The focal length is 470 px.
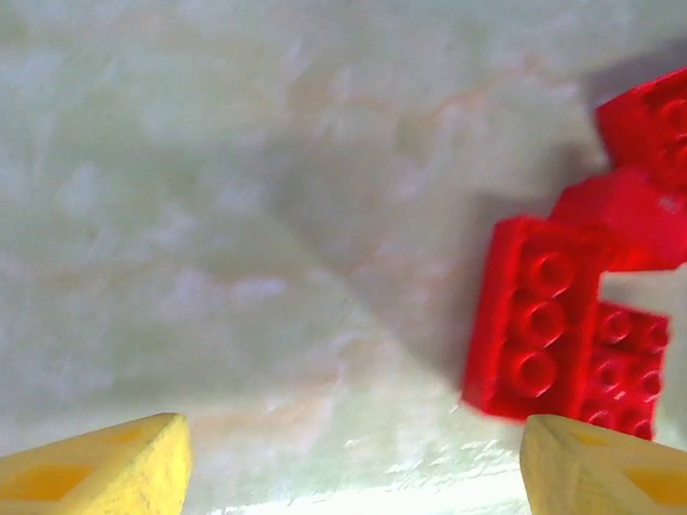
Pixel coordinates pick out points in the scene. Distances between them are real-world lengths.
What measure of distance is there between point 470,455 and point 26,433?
14.3 centimetres

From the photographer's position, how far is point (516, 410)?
0.475 feet

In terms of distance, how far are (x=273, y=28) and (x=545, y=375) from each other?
0.146 metres

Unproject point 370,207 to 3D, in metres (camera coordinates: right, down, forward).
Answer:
(0.010, -0.017, 0.162)

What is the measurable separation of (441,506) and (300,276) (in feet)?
0.306

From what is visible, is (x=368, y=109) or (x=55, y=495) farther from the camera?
(x=368, y=109)

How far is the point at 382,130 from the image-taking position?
16.4 centimetres

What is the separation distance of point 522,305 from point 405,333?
40mm

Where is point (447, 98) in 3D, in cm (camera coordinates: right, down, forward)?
(3.7, -5.7, 16.9)

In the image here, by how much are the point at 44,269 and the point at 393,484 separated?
13.2 centimetres

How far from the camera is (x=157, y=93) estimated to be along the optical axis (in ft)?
0.502

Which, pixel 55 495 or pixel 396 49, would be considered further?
pixel 396 49

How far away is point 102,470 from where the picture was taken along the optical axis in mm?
68

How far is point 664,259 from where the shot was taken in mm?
144

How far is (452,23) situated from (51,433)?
19.1 centimetres

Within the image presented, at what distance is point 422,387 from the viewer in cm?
16.1

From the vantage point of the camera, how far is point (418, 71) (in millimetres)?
168

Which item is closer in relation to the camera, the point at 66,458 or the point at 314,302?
the point at 66,458

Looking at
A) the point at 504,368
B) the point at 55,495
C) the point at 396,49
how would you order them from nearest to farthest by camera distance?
the point at 55,495, the point at 504,368, the point at 396,49

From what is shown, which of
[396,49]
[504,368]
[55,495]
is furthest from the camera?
[396,49]

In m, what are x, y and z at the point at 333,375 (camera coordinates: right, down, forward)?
(-0.003, 0.040, 0.157)

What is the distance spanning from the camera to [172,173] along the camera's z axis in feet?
0.499

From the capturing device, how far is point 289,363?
0.155 m
